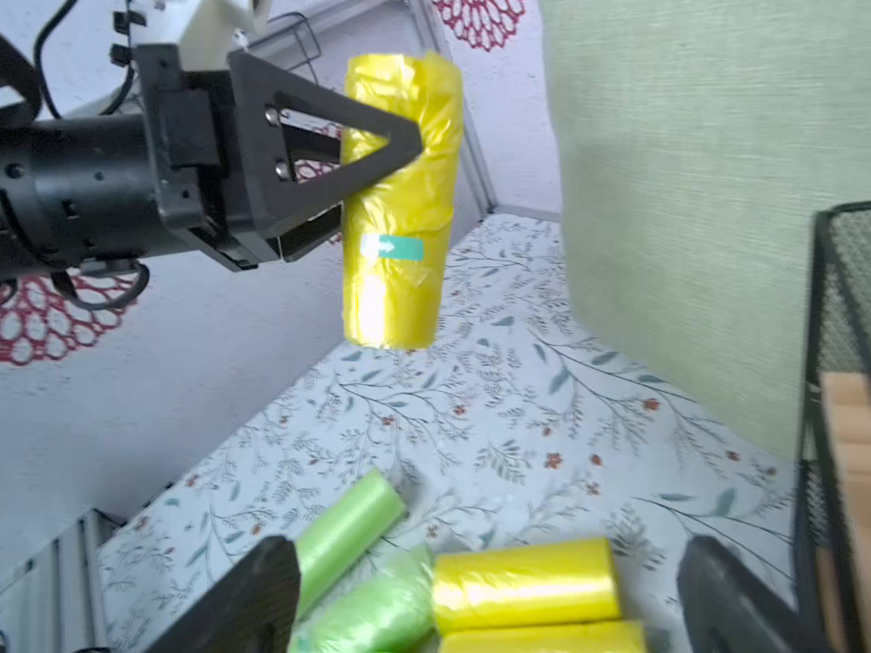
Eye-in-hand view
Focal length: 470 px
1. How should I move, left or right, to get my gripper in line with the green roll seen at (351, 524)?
left
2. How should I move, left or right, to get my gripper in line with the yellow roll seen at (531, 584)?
right
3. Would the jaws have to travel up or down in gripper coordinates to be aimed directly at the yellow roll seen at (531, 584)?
down
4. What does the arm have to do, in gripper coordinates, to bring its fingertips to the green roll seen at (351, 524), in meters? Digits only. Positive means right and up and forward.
[-0.122, -0.261, 0.222]
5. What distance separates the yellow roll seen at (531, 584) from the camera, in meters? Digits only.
0.327
